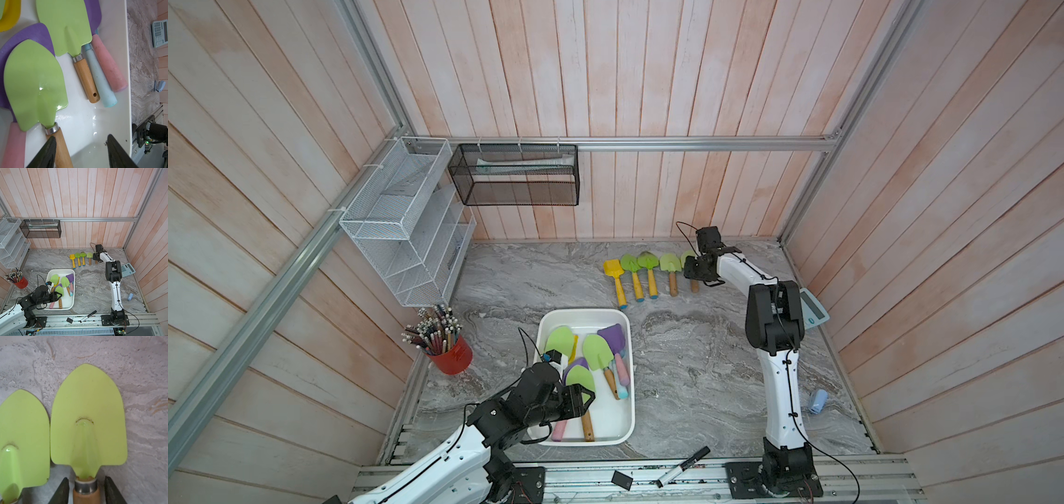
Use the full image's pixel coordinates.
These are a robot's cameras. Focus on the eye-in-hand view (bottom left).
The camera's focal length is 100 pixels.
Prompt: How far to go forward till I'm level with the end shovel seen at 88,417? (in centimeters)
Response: 2.1

